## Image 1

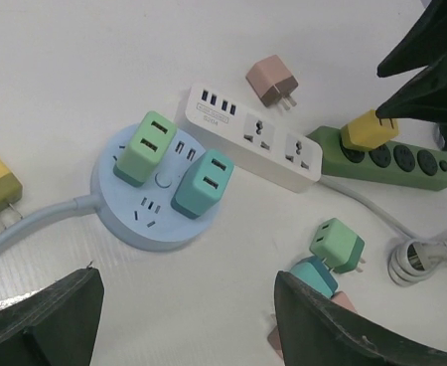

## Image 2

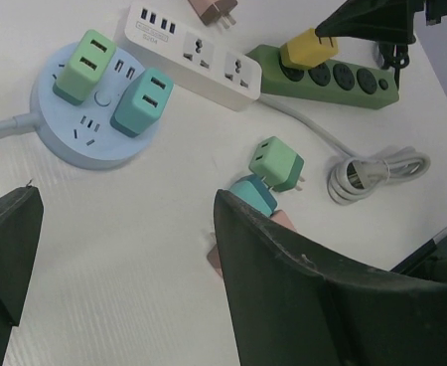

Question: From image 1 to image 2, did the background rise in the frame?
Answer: Yes.

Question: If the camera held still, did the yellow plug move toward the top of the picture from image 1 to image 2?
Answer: Yes.

